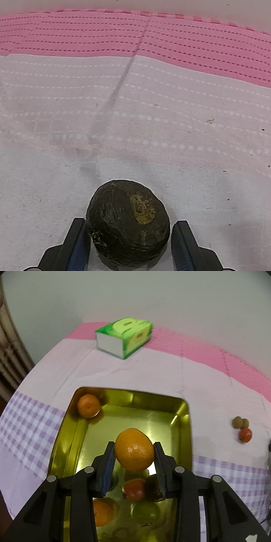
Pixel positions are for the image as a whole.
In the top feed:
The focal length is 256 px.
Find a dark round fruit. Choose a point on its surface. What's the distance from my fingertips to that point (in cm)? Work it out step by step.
Where the fingertips would meet: pixel (131, 231), depth ≈ 12.9 cm
Dark round fruit: pixel (128, 211), depth ≈ 10.4 cm
Ahead = object depth - fingertip depth = 10.4 - 12.9 = -2.5 cm
Right of the fingertips ≈ -0.1 cm
Down from the fingertips ≈ -1.6 cm
Total distance = sqrt(ahead^2 + right^2 + down^2) = sqrt((-2.5)^2 + (-0.1)^2 + (-1.6)^2) = 3.0 cm
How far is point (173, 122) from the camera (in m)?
0.18
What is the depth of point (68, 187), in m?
0.14
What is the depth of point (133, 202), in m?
0.11
